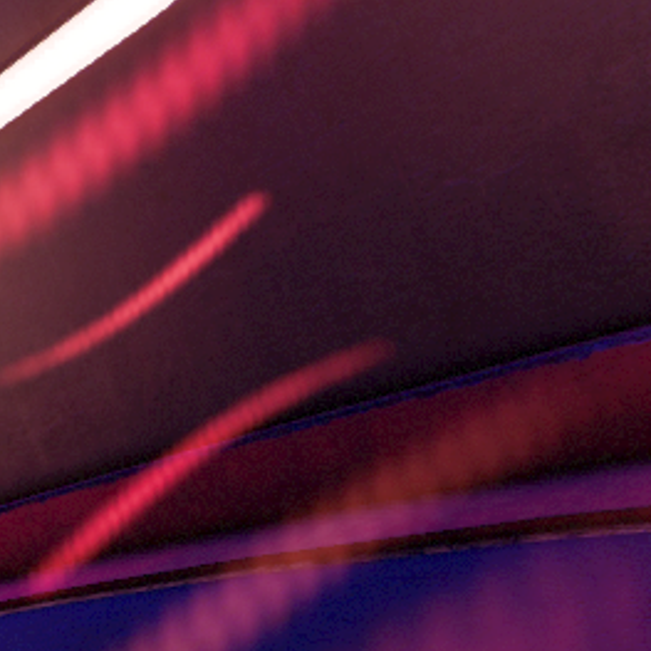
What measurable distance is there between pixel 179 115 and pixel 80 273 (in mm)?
3170

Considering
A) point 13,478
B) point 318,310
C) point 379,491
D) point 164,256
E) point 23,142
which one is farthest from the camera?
point 13,478

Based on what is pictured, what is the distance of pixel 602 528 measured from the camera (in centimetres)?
754

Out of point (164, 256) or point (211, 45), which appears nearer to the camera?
point (211, 45)

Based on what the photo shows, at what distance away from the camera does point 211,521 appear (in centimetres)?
1178

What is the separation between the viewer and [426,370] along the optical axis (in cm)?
1062

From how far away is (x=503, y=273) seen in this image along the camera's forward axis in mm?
10001

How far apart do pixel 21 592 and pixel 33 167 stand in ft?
23.4

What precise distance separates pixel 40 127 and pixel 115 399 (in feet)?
15.6

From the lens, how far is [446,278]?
1032cm

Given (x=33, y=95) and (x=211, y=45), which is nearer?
(x=211, y=45)

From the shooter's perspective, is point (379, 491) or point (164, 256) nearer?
point (379, 491)

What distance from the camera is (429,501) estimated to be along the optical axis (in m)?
9.83

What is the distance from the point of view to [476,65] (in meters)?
9.79

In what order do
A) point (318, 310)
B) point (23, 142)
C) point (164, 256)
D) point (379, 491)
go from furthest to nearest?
1. point (23, 142)
2. point (164, 256)
3. point (318, 310)
4. point (379, 491)

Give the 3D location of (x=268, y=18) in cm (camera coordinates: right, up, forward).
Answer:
(-85, 410, 1093)

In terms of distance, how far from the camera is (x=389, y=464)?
10410 mm

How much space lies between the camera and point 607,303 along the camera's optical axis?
9482mm

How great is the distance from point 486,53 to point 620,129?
1715 mm

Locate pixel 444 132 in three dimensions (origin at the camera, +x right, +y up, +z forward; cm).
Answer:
(130, 228, 1008)

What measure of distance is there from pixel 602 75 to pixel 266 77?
420cm

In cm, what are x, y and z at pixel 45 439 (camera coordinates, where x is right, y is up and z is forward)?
(-508, -207, 1357)

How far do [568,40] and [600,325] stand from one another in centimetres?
306
